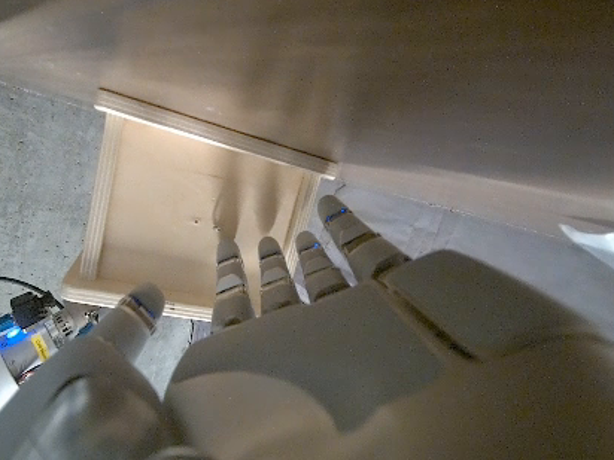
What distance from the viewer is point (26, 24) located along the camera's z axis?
0.066 meters

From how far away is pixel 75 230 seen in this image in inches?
33.18

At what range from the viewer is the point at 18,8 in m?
0.065

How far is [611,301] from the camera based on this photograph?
605 mm

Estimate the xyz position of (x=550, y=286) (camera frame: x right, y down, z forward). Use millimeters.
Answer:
(380, 84, 638)

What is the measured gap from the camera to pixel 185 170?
0.143 m

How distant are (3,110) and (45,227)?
28.5 centimetres

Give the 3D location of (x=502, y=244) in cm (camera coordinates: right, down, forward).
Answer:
(33.1, 2.4, 67.4)

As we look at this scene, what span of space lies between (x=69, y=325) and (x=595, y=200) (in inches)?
16.57

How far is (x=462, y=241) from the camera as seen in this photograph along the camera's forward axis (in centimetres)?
70.7

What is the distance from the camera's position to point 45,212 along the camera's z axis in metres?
0.770

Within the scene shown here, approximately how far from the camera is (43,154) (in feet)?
2.415

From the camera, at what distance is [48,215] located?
77.8cm

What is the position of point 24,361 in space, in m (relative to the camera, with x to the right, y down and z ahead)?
(-0.297, 0.129, 0.296)

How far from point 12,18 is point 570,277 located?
2.436 feet

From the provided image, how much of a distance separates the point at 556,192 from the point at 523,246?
617 millimetres

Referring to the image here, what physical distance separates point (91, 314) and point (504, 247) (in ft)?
2.212
